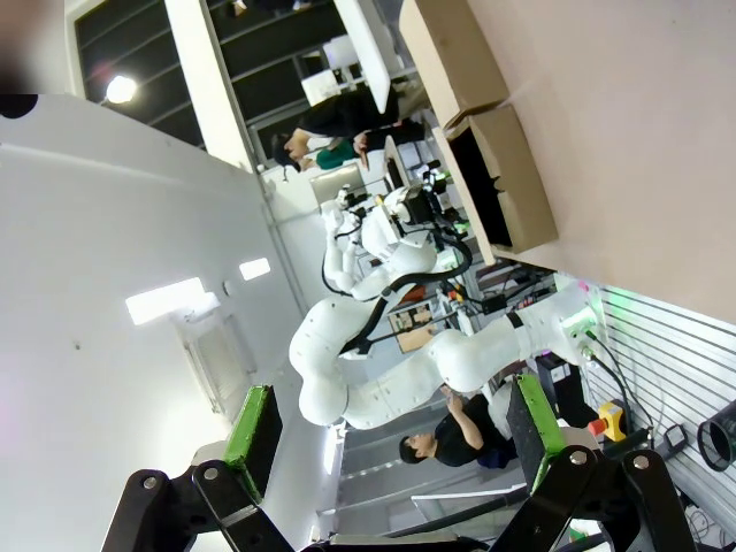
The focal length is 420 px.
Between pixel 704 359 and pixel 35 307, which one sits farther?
pixel 35 307

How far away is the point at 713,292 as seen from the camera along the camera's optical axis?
1.022 feet

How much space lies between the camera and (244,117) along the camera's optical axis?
522.1 centimetres

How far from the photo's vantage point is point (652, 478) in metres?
0.078

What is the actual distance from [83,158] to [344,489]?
4023mm

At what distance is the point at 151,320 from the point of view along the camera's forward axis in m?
2.536

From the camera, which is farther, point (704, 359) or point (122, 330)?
point (122, 330)

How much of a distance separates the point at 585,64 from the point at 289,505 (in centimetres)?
378.5

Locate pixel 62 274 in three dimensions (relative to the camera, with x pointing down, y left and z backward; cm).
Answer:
(-6.3, 165.9, -185.2)

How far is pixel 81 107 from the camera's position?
2.348 metres

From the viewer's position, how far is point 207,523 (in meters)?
0.092

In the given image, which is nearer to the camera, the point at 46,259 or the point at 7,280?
the point at 7,280

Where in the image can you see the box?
(493,183)

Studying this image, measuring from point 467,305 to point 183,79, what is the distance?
4680 millimetres

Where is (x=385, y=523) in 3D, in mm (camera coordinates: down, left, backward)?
(2275, -167, -3569)

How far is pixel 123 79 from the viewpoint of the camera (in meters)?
4.313

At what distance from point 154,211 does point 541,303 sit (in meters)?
3.041

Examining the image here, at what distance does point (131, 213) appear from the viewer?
2699 millimetres
